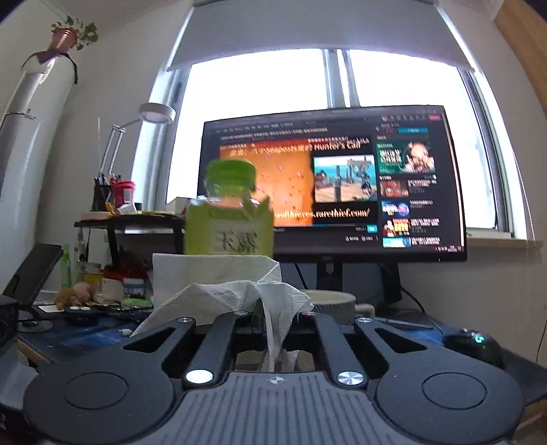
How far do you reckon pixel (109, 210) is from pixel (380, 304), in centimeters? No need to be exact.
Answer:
72 cm
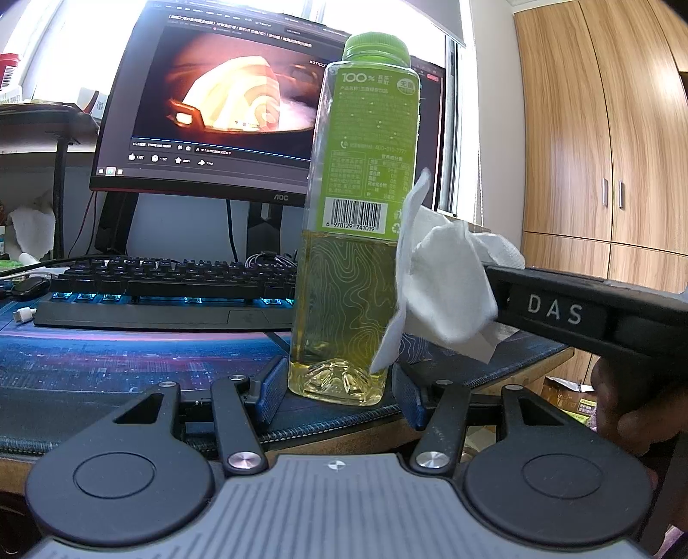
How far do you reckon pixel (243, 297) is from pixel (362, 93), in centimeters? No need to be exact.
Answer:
19 cm
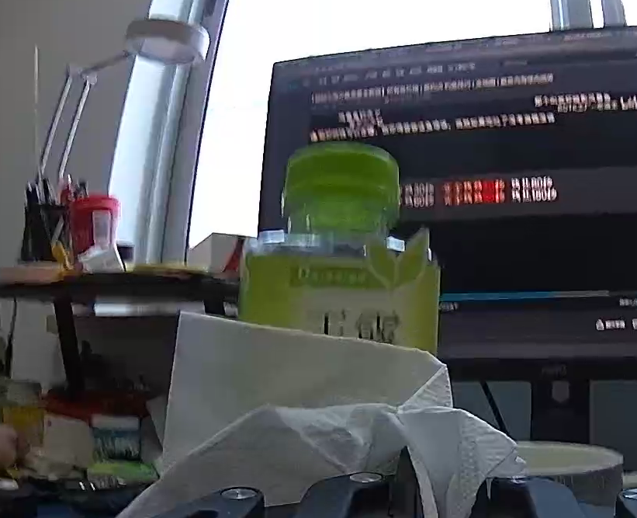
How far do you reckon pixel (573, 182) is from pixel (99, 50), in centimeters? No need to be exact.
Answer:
87 cm
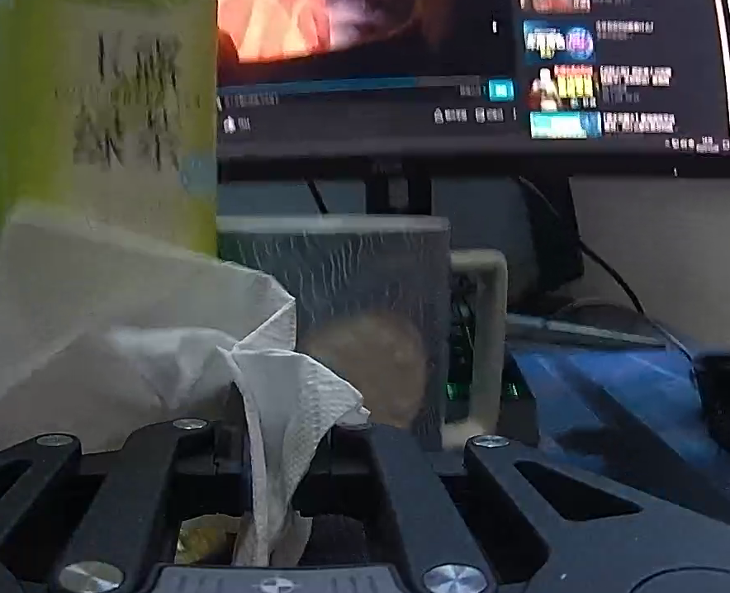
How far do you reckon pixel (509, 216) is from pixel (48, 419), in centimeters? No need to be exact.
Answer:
57 cm
